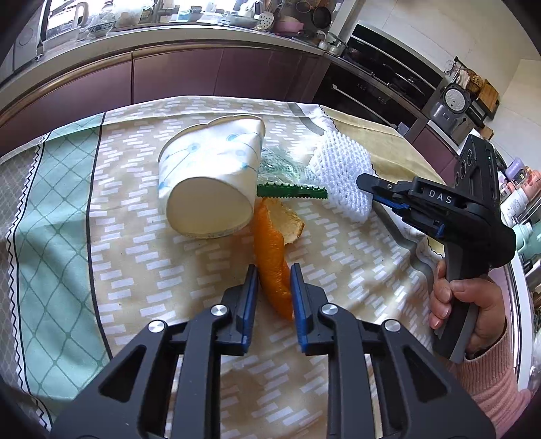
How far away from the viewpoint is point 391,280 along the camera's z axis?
0.168 m

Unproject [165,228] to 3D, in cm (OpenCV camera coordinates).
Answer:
(-7.4, 0.7, 13.0)

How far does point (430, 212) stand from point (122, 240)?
0.822 feet

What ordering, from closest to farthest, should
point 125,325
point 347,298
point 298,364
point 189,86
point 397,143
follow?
point 125,325 < point 298,364 < point 347,298 < point 397,143 < point 189,86

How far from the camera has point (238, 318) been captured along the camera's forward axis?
2.98 inches

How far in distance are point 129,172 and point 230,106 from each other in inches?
6.53

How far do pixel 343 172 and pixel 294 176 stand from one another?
0.063 m

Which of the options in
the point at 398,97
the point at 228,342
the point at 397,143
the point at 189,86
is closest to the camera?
the point at 228,342

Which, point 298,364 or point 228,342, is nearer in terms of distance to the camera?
point 228,342

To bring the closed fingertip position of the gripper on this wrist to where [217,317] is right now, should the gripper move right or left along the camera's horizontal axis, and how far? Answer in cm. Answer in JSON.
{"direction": "left", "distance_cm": 2.1}

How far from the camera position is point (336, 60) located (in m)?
1.146

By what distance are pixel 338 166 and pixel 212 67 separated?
647 millimetres

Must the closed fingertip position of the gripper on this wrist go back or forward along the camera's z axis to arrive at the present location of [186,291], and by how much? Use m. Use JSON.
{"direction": "back", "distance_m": 0.019}

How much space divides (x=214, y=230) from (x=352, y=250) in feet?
0.401

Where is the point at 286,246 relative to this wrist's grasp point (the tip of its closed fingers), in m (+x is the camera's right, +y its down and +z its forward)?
(0.010, -0.013, 0.026)

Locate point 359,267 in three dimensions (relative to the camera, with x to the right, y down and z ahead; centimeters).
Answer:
(7.5, 4.3, 16.7)

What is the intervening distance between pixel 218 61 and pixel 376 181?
2.275ft

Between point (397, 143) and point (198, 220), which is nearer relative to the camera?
point (198, 220)

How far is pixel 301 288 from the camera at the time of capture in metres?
0.095

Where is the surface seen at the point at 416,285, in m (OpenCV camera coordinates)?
(0.144, 0.068, 0.165)

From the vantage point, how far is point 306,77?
49.78 inches

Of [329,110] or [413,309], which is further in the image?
[329,110]

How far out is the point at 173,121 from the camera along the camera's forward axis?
0.198 meters

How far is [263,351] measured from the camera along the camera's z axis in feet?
0.344

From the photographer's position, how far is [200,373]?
0.045 metres

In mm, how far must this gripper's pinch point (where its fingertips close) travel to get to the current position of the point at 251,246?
26

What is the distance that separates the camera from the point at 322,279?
14.9cm
